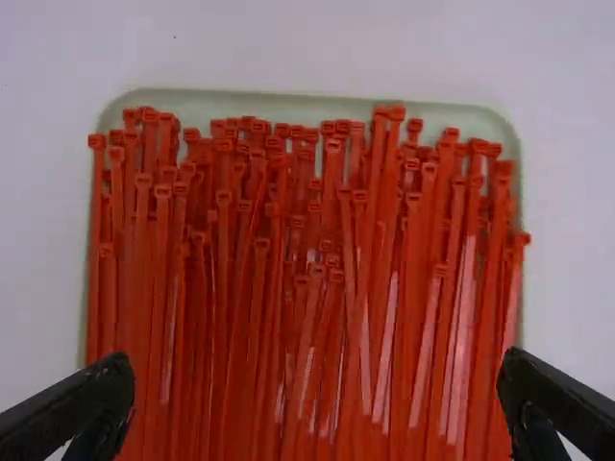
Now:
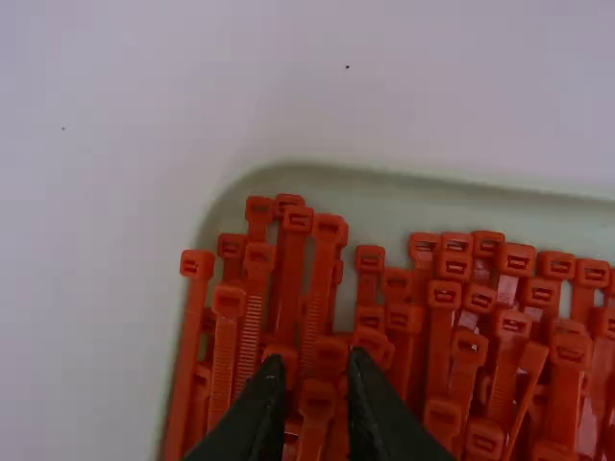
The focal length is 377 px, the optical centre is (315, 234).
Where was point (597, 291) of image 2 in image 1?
[300, 139]
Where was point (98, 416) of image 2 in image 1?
[51, 235]
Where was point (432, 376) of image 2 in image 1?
[221, 182]
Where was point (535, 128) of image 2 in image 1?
[272, 64]
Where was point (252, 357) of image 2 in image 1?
[131, 183]
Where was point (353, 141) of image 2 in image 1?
[179, 77]
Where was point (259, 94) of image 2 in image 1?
[125, 54]
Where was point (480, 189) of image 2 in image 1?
[244, 96]
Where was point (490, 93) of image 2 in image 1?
[249, 48]
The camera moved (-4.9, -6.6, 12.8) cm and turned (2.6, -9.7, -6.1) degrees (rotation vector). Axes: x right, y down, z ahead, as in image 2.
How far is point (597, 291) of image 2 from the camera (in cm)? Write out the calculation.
Same point in image 1: (300, 139)
Lens distortion: small
Without the rotation = (300, 139) rotated by (-2.6, 9.7, 6.1) degrees = (373, 159)
Disparity in x = 373 - 597 = -224 px
Pixels from centre = 373 - 315 = 58 px
Depth = (focal length · move right - pixels from centre · move ahead) / disparity = (377 · (-4.9) - 58 · 12.8) / (-224) = (-1847.3 - 742.4) / (-224) = -2589.7 / (-224) = 11.6 cm
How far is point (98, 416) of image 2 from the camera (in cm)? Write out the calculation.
Same point in image 1: (51, 235)
Lens distortion: small
Without the rotation = (51, 235) rotated by (-2.6, 9.7, 6.1) degrees = (137, 229)
Disparity in y = 229 - 416 = -187 px
Pixels from centre = 229 - 234 = -5 px
Depth = (focal length · move down - pixels from centre · move ahead) / disparity = (377 · (-6.6) - (-5) · 12.8) / (-187) = (-2488.2 - (-64)) / (-187) = -2424.2 / (-187) = 13.0 cm
